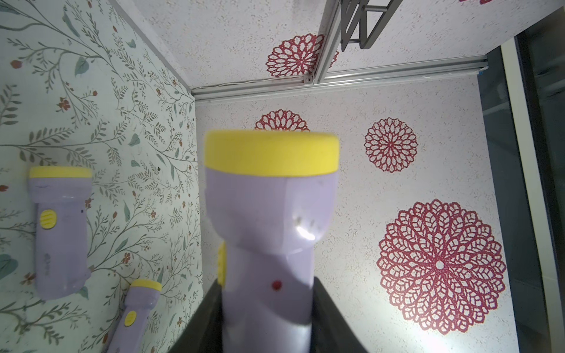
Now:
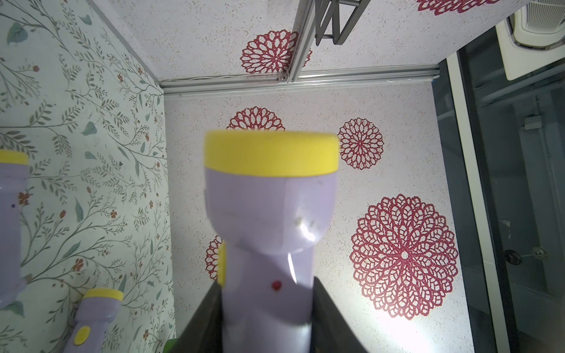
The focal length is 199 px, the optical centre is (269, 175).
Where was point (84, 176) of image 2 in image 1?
[130, 181]
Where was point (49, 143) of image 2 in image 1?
[104, 156]
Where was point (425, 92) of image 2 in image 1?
[469, 87]
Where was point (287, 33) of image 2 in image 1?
[312, 37]
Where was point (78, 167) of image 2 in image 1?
[126, 174]
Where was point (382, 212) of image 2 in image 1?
[414, 218]
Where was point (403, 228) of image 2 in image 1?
[438, 235]
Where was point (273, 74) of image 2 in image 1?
[298, 76]
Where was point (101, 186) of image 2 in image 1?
[143, 189]
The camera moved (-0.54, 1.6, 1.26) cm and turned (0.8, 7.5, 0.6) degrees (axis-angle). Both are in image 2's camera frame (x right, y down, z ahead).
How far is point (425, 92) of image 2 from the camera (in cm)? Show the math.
In image 1: (469, 87)
Lens distortion: small, but non-square pixels can throw off triangulation
Depth ≈ 72.6 cm
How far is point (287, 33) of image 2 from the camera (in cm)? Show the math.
In image 1: (312, 37)
Lens distortion: small, but non-square pixels can throw off triangulation
Depth ≈ 49.0 cm
